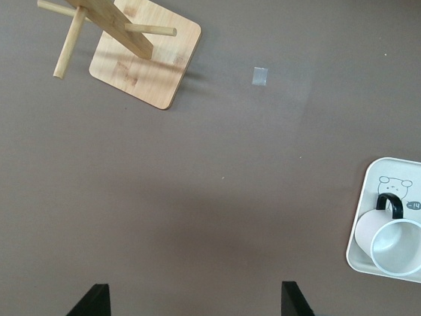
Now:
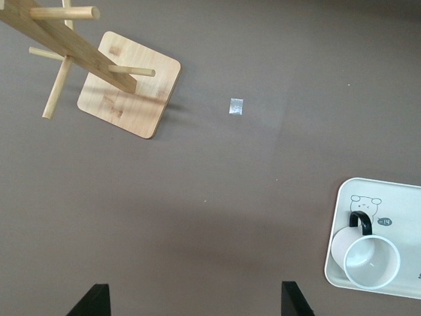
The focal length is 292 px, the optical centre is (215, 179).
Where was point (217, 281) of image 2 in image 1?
[233, 262]
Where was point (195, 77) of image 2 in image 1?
[216, 42]
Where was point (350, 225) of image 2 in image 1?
[377, 208]
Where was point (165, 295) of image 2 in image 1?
[179, 274]
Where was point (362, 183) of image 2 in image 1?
[393, 163]
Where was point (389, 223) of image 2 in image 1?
[419, 207]
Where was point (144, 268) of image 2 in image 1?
[157, 245]
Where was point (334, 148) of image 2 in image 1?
[364, 125]
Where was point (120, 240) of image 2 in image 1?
[133, 216]
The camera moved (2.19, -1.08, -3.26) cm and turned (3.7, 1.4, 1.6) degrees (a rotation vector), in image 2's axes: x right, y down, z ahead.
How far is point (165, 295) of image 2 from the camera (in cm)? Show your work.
Match in image 1: (179, 274)
Lens distortion: small
Without the rotation = (179, 274) rotated by (-3.7, -1.4, -1.6) degrees = (174, 297)
Parallax in x = 174 - 165 = 9 px, too small to triangulate
Estimated depth: about 59.2 cm
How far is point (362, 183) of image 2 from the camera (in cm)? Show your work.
Match in image 1: (393, 163)
Lens distortion: small
Without the rotation = (393, 163) rotated by (-3.7, -1.4, -1.6) degrees = (383, 177)
Parallax in x = 383 - 362 = 21 px
Pixels from centre = 383 - 215 = 168 px
Depth = (focal length * move right - pixels from centre * move ahead) / parallax = (292 * 2.19 - 168 * (-3.26)) / 21 = (639.48 - (-547.68)) / 21 = 1187.16 / 21 = 56.5 cm
